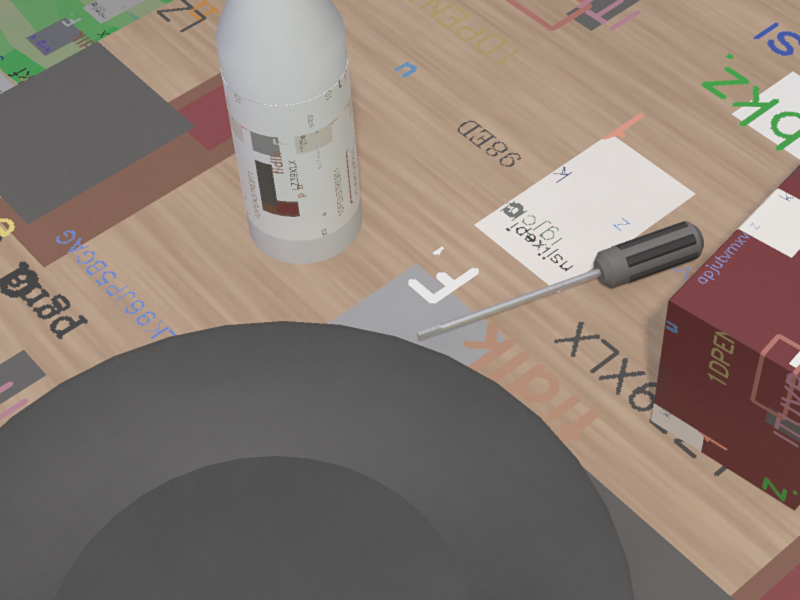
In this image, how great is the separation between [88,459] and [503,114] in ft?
0.841

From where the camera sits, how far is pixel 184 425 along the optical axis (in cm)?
59.5

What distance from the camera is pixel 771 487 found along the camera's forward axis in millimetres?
569

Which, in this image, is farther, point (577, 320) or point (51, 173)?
point (51, 173)

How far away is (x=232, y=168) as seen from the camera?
0.697 metres

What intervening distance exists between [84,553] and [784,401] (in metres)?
0.259

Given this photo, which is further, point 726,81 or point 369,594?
point 726,81

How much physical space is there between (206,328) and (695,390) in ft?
0.670

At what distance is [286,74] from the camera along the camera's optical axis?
0.576 m

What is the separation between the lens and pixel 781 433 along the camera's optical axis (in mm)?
544

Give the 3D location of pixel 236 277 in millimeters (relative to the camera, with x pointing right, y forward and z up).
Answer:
(-70, 655, 10)

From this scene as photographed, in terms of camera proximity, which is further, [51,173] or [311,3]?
[51,173]

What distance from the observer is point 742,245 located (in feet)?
1.819

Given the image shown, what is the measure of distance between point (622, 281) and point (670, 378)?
7.4 cm

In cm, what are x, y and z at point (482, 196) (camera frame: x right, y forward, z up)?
(3.7, 67.9, 4.6)

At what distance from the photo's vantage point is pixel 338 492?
22.76 inches

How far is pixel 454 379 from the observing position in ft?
1.950

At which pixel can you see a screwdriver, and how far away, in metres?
(611, 268), 0.629 metres
